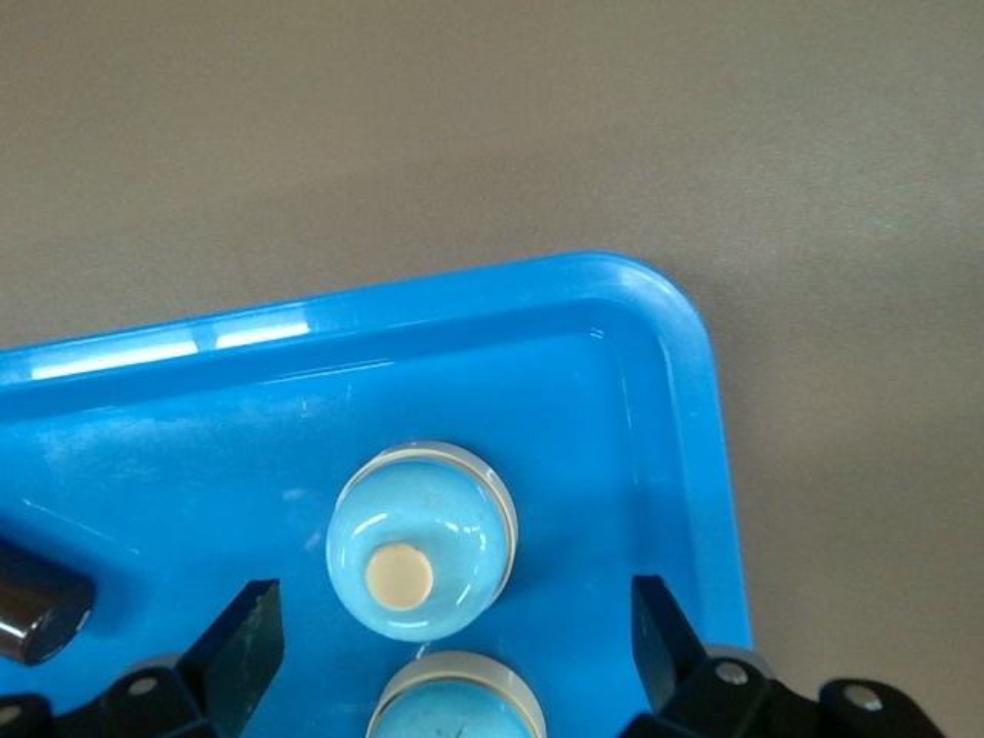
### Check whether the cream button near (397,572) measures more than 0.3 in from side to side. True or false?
True.

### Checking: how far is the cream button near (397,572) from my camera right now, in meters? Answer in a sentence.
Measured from the camera, the cream button near (397,572) is 0.172 m away.

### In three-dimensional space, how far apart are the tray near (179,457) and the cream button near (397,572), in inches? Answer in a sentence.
Measured point to point, the tray near (179,457) and the cream button near (397,572) are 4.2 in apart.

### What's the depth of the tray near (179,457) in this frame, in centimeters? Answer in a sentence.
Along the camera's viewing axis, the tray near (179,457) is 22.1 cm out.

